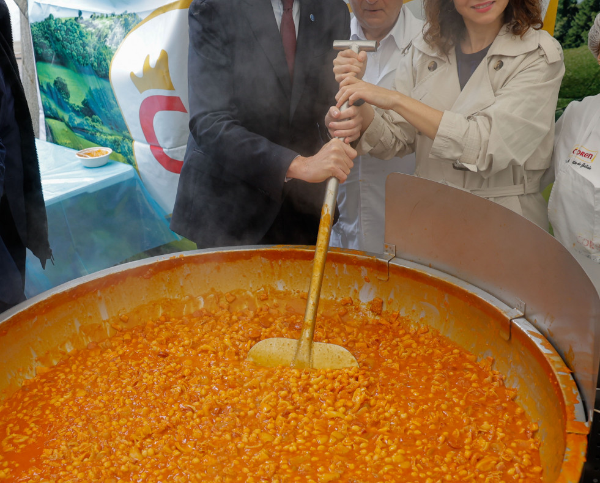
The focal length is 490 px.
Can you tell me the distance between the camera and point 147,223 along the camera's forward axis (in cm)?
401

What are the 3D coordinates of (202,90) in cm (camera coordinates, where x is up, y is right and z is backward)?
(70, -45, -225)

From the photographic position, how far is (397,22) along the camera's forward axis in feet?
9.07

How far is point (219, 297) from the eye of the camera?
2193 millimetres

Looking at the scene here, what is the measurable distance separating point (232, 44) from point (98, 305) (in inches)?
51.3

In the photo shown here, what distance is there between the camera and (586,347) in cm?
132

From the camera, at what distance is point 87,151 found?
3.83 meters

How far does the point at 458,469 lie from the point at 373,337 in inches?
26.5

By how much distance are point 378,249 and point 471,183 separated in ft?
3.80

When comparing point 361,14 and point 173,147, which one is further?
point 173,147

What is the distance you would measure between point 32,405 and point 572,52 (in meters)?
2.91

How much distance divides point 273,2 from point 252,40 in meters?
0.23

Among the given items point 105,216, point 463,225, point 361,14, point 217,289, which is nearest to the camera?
point 463,225

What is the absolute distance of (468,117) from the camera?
6.34ft

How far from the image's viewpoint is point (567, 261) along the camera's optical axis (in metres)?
1.40

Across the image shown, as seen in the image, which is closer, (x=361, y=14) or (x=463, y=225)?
(x=463, y=225)

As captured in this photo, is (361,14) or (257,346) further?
(361,14)

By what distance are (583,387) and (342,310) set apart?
3.34ft

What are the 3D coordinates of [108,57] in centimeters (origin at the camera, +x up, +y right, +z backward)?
(145, -150, -383)

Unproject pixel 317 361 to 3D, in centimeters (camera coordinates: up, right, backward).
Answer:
(-44, 7, -181)

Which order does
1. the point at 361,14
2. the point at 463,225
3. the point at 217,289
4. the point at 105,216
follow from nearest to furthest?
1. the point at 463,225
2. the point at 217,289
3. the point at 361,14
4. the point at 105,216

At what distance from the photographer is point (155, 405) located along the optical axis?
5.43 feet

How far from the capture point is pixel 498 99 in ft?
6.16
